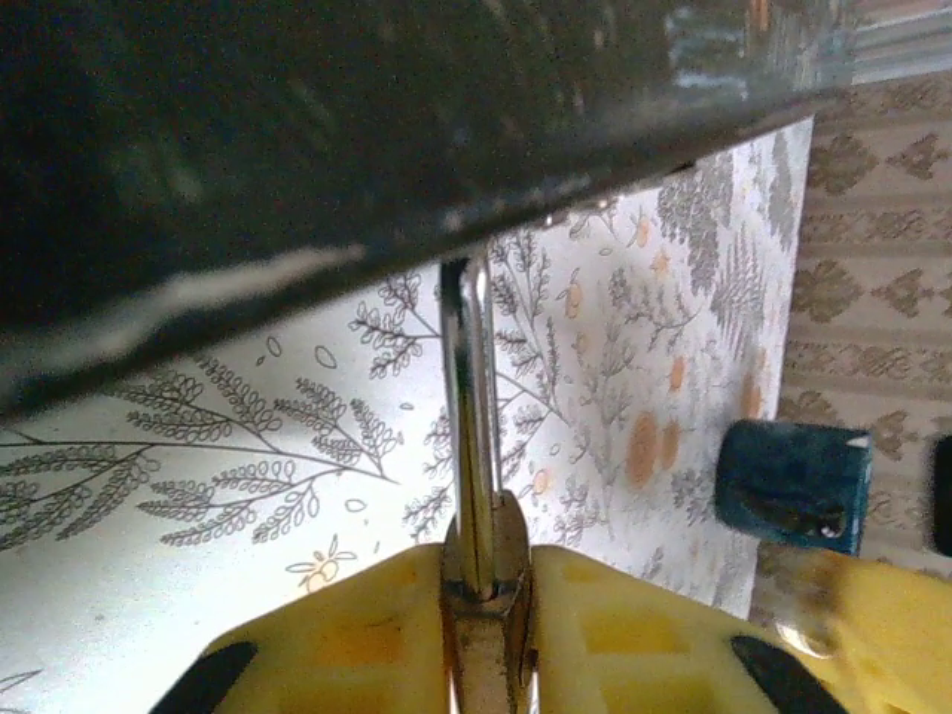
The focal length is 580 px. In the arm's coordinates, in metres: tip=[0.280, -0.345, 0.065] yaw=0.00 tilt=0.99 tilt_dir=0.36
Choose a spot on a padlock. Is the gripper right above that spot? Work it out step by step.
Padlock: pixel (484, 603)
Going straight down, the gripper lands at: (293, 499)
Error right in the image ≈ -0.015 m, ignoring height (the point only appears right of the landing spot because of the viewpoint)
Error up in the image ≈ 0.005 m, ignoring height (the point only appears below the landing spot because of the viewpoint)
Image right, in the arm's axes = (cos(yaw), sin(yaw)) = (cos(0.00), sin(0.00)) = (1.000, 0.000)
Image up, in the arm's axes = (-sin(yaw), cos(yaw)) = (0.000, 1.000)
Move = error right × image right + error up × image up = -0.015 × (1.000, 0.000) + 0.005 × (0.000, 1.000) = (-0.015, 0.005) m
Target = tip + move = (0.280, -0.345) + (-0.015, 0.005) = (0.265, -0.340) m
Distance to move = √((-0.015)² + 0.005²) = 0.016 m
Lined up (within 0.02 m)? 0.016 < 0.02, so yes
